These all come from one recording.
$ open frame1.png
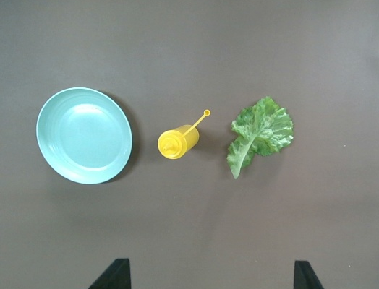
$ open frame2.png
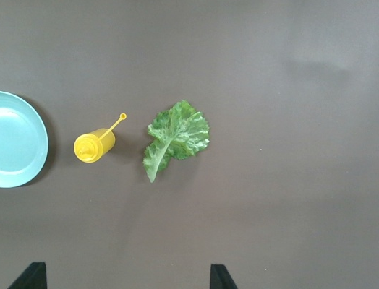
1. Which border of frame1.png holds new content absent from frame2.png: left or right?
Left
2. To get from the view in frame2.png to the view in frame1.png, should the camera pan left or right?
Left
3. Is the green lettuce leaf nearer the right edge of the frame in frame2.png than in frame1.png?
No
